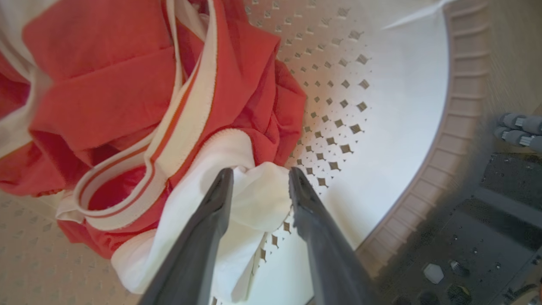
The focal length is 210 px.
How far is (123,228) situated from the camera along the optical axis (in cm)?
13.0

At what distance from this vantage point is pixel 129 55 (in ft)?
0.37

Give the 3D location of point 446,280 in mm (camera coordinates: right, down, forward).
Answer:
(226, 165, 268)

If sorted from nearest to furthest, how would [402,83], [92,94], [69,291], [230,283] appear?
[402,83], [92,94], [230,283], [69,291]

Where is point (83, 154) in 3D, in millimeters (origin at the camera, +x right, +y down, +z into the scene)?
(-110, 1, 120)

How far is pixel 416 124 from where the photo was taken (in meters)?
0.09

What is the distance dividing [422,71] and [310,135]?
81mm

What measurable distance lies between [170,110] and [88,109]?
0.04 meters

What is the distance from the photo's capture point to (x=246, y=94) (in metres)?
0.13

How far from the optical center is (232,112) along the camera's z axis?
5.00 inches

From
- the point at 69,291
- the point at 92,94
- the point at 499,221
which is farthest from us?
the point at 499,221

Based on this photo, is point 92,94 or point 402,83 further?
point 92,94

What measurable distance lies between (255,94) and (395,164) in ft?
0.30

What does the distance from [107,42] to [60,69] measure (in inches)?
1.13

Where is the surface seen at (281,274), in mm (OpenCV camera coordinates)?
(6, 72, 125)

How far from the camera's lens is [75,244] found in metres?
0.19

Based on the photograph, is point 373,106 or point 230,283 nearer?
point 373,106

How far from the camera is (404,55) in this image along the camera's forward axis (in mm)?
84

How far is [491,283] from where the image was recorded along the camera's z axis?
0.757 ft

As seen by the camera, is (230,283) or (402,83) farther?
(230,283)

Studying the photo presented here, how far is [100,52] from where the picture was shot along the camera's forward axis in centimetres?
10.9

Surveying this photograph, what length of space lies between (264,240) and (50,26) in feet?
0.56

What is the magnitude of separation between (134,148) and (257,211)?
85mm
